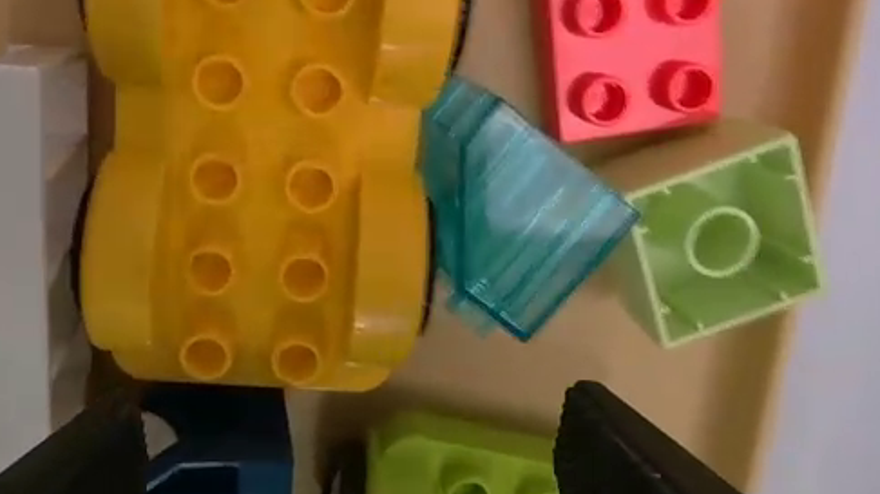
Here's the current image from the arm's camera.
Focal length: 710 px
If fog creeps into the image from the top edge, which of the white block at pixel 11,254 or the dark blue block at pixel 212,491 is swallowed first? the white block
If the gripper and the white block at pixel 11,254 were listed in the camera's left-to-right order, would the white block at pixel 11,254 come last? no
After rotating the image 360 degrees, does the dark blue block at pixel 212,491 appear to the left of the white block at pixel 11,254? no
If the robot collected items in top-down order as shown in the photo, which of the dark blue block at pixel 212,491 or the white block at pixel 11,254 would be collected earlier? the white block
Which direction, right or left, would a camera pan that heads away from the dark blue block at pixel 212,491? right
